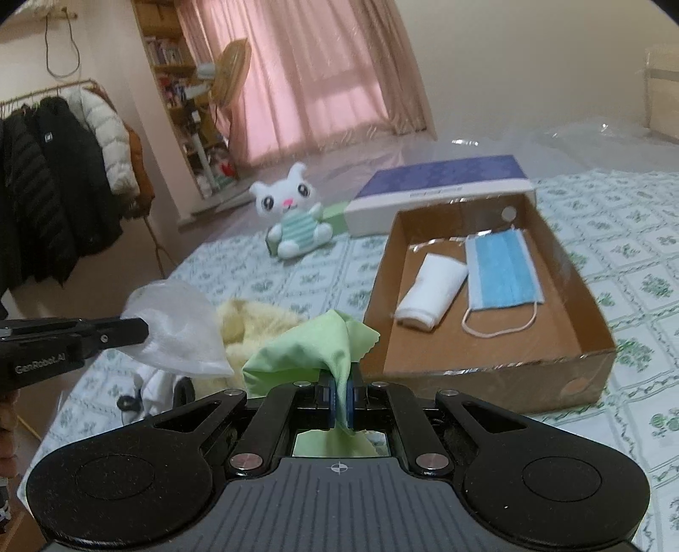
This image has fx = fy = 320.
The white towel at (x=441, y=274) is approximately 0.050 m in width.
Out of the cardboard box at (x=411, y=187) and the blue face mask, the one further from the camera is the cardboard box.
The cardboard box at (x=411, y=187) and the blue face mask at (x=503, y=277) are 0.300 m apart.
